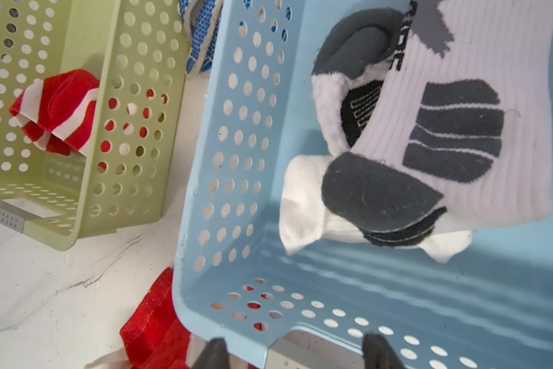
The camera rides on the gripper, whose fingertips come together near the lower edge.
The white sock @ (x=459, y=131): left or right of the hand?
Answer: right
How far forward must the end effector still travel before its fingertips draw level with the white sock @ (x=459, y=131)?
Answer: around 9.3 centimetres
